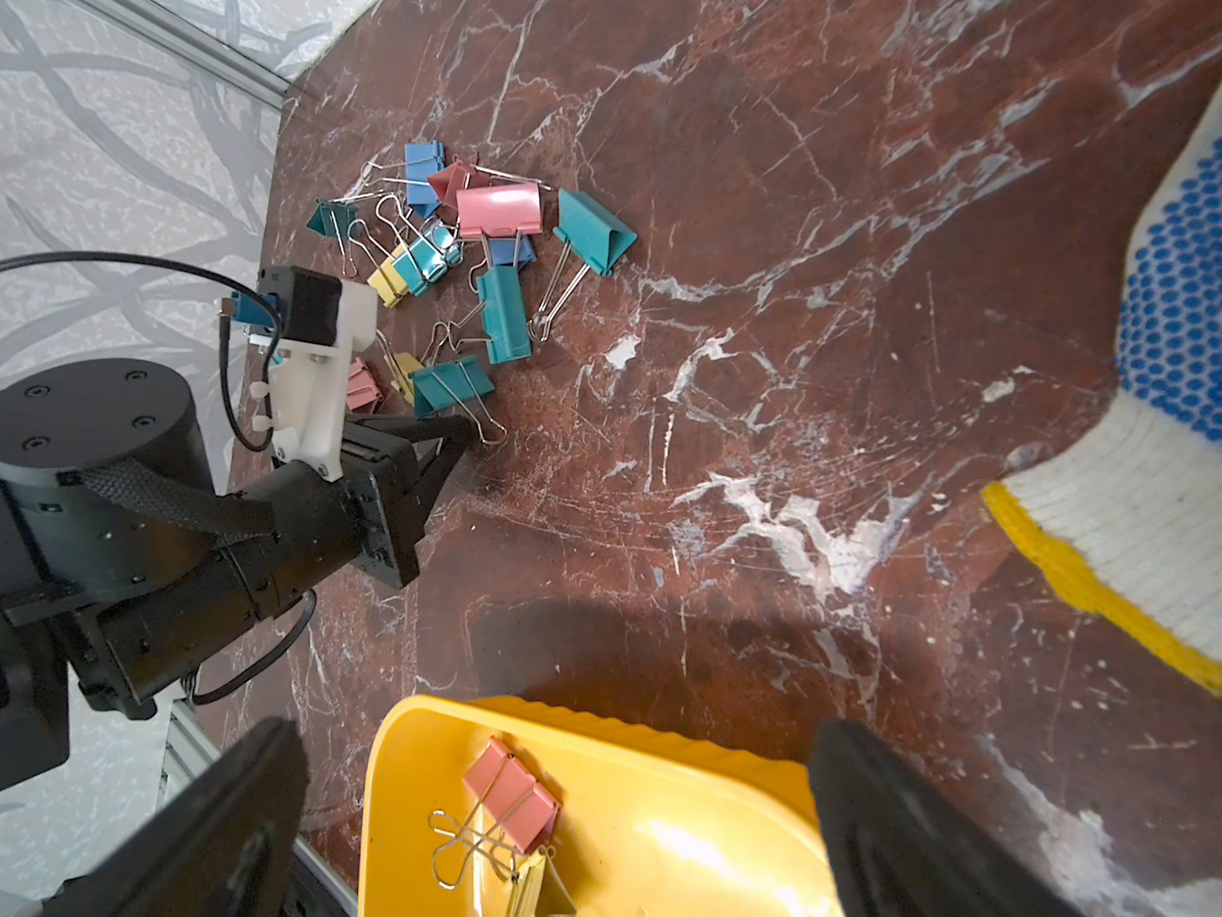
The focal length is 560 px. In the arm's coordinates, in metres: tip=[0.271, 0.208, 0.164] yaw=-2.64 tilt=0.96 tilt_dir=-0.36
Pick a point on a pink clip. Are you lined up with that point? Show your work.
Pink clip: at (498, 213)
Going straight down, the gripper lands at: (848, 638)
Error right in the picture ≈ -0.165 m
Error up in the picture ≈ 0.213 m
Picture right, in the arm's axes = (cos(yaw), sin(yaw)) = (cos(-2.64), sin(-2.64)) = (-0.877, -0.481)
Picture up, in the arm's axes = (-sin(yaw), cos(yaw)) = (0.481, -0.877)
Move = error right × picture right + error up × picture up = -0.165 × (-0.877, -0.481) + 0.213 × (0.481, -0.877) = (0.247, -0.107) m
New position = tip + move = (0.271, 0.208) + (0.247, -0.107) = (0.518, 0.101) m
Distance to move = √(0.247² + (-0.107)²) = 0.269 m
Lined up (within 0.02 m)? 0.269 ≥ 0.02, so no
